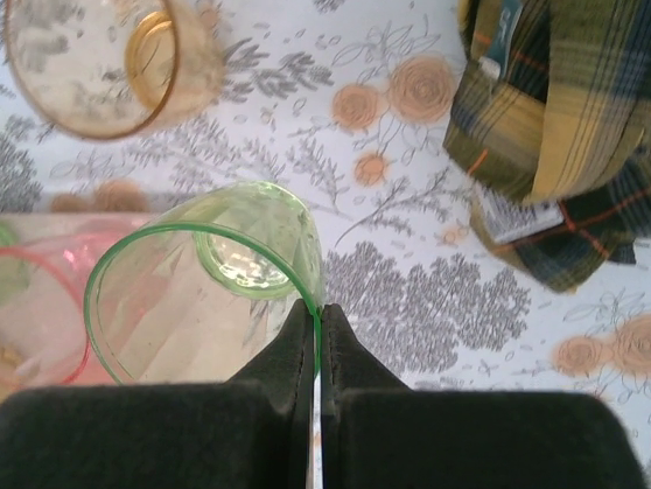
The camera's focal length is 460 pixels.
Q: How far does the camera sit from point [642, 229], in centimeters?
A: ~21.9 centimeters
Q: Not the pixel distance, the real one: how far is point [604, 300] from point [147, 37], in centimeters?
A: ~33.5 centimeters
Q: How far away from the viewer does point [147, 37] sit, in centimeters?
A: ~28.6 centimeters
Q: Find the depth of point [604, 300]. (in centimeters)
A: ~29.3 centimeters
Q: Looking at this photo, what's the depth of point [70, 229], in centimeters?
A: ~31.4 centimeters
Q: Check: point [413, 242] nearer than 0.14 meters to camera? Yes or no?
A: no
